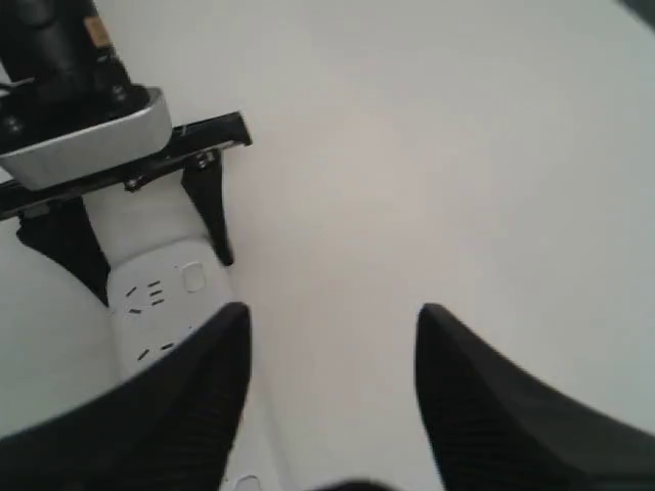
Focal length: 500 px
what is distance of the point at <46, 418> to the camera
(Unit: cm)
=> about 30 cm
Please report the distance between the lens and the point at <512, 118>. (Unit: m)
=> about 0.37 m
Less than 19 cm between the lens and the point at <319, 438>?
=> no
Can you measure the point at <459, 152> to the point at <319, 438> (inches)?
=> about 8 in
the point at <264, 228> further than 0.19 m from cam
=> yes
